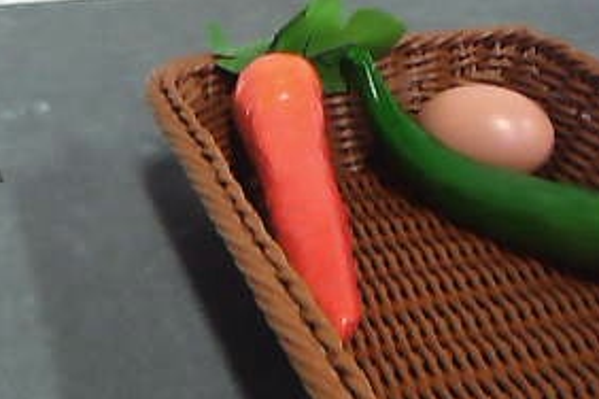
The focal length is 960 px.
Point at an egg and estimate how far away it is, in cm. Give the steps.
Location: (495, 124)
Edge pixels: (431, 99), (552, 148)
Size in pixels = √((552 - 431)² + (148 - 99)²) = 131 px
True size ≈ 5.5 cm
Depth = focal length · true size / size in pixels = 960 · 5.5 / 131 = 40.3 cm
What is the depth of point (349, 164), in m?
0.451
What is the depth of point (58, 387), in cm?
34.0
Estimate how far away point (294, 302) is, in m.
0.269
